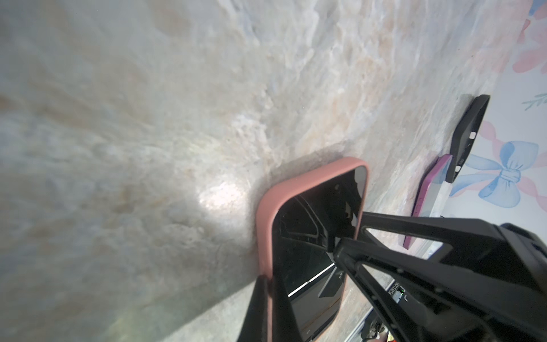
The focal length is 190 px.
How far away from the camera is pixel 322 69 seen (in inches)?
3.19

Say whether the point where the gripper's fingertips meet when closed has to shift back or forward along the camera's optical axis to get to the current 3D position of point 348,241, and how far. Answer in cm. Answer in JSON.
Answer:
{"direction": "forward", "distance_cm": 1.8}

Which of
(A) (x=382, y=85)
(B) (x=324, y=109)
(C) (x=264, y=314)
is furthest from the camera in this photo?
(A) (x=382, y=85)

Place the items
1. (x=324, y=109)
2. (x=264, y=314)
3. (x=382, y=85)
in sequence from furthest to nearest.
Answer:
(x=382, y=85), (x=324, y=109), (x=264, y=314)

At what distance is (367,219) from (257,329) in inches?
4.01

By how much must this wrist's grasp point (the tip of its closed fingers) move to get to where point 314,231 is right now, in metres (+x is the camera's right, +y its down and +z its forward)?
(0.025, -0.023, 0.006)

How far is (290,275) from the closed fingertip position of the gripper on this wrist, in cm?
1.4

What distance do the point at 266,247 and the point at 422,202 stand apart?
268mm

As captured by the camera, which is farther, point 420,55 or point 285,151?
point 420,55

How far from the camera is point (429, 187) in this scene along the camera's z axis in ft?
0.812

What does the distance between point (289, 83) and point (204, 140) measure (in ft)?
0.126

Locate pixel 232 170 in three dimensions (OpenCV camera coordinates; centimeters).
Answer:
(-1.3, -0.2, 7.1)

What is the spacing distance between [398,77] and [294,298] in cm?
14.3

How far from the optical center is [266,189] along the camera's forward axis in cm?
8.4

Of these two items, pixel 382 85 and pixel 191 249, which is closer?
pixel 191 249

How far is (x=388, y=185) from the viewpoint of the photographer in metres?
0.178

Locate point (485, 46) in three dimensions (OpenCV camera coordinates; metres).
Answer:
(0.252, -0.140, 0.222)

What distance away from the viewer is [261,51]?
0.063 metres

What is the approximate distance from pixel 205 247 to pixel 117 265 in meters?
0.027

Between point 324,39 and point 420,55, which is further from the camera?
point 420,55

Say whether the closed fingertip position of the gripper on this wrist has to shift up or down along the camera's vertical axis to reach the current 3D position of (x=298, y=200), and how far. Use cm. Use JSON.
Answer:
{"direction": "up", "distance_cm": 4.0}

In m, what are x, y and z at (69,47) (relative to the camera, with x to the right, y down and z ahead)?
(-0.040, -0.024, 0.038)

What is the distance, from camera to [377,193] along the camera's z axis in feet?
0.555

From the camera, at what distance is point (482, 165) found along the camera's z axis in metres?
0.454

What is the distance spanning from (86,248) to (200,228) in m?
0.031

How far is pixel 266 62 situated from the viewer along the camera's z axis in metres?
0.065

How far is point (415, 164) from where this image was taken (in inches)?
8.27
